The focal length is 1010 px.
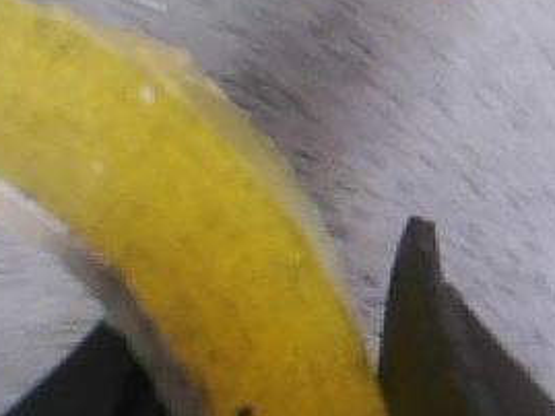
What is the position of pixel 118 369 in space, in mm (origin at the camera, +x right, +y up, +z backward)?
(-15, -15, -96)

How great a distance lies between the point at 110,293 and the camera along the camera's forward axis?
3.64 inches

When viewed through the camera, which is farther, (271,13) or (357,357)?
(271,13)

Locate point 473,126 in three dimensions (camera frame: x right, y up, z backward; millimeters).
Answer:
(40, 17, -205)

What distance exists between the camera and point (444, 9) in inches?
8.12

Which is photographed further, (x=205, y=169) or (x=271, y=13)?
(x=271, y=13)

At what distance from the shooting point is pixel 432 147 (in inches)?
8.14

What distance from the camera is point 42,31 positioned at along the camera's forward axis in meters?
0.090

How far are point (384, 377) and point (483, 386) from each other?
0.032 meters

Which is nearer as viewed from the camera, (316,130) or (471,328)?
(471,328)

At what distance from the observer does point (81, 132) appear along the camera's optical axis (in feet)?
0.298

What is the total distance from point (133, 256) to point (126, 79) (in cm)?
1.6

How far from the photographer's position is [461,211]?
0.206m

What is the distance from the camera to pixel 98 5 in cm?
22.0

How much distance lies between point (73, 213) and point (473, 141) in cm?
12.9

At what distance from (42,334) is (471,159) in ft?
0.322

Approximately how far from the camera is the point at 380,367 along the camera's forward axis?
5.01 inches

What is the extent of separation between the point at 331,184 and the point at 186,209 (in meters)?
0.120

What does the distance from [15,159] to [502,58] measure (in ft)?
0.446

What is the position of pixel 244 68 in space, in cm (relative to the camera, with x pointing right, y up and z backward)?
(-0.7, 3.0, -21.4)

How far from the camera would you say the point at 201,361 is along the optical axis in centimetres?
9.3
